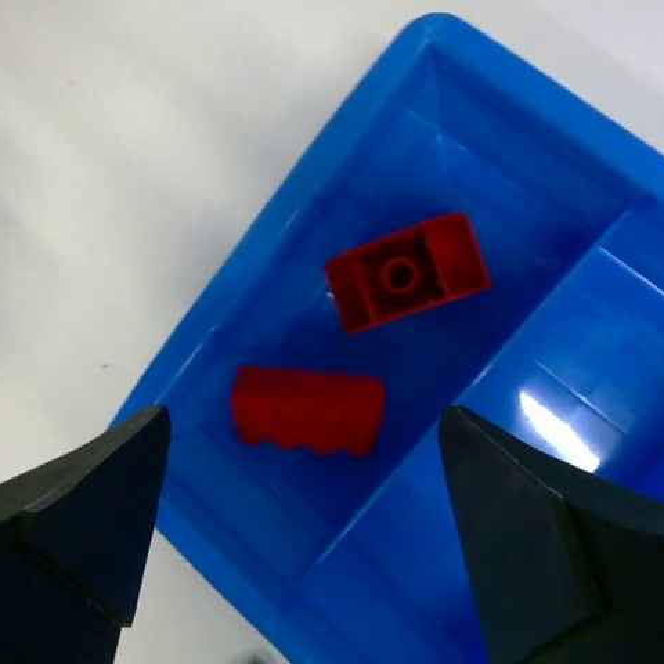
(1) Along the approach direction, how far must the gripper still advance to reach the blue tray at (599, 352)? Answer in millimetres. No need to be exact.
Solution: ~65 mm
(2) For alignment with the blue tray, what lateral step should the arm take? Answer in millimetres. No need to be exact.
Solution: right 126 mm
